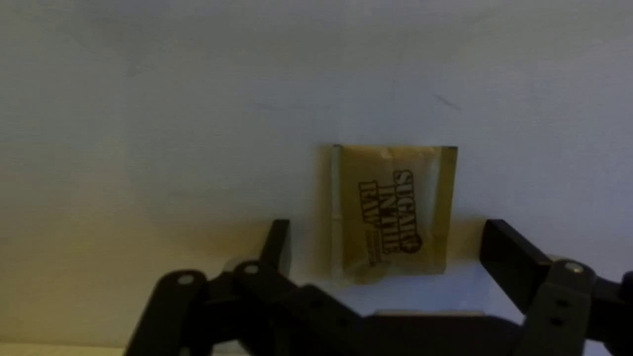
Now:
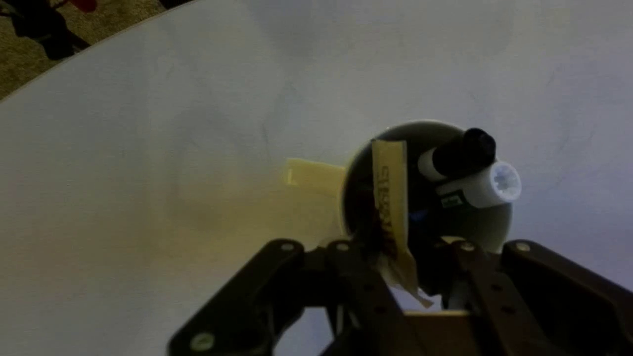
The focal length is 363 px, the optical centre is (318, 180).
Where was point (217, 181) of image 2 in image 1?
out of view
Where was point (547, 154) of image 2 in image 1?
out of view
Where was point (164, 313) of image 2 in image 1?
out of view
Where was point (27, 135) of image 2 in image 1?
out of view
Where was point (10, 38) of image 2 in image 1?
out of view
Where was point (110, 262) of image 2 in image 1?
out of view
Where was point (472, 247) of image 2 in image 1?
on the gripper
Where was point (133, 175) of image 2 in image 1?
out of view
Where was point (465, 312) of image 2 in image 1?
on the gripper
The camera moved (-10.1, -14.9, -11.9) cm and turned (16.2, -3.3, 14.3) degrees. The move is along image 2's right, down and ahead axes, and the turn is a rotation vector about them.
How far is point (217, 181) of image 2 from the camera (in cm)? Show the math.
In image 1: out of view, so can't triangulate
Depth by eye ≈ 27.7 cm
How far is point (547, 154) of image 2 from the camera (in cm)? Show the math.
In image 1: out of view, so can't triangulate
Depth by eye ≈ 27.3 cm
